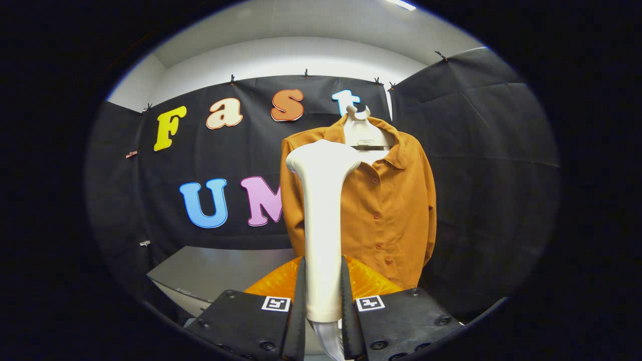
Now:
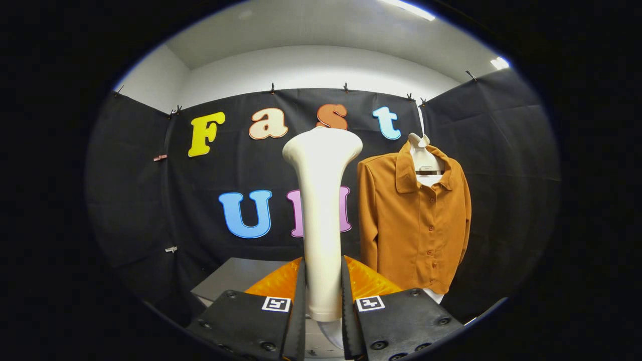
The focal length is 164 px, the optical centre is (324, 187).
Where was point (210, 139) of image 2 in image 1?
[173, 133]
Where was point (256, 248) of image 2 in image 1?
[217, 238]
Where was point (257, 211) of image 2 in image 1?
[213, 200]
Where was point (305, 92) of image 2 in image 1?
[263, 80]
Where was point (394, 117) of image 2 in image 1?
[357, 100]
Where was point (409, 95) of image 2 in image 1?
[376, 79]
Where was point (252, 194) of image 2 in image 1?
[208, 183]
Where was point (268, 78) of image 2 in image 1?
[230, 71]
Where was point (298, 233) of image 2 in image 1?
[255, 222]
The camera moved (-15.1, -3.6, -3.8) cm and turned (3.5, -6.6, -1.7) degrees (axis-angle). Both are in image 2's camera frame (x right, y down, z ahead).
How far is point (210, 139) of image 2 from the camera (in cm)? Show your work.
Match in image 1: (173, 133)
Lens distortion: too large to triangulate
Estimated depth: about 80.7 cm
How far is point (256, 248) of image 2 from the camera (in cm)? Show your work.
Match in image 1: (217, 238)
Lens distortion: too large to triangulate
Estimated depth: about 85.9 cm
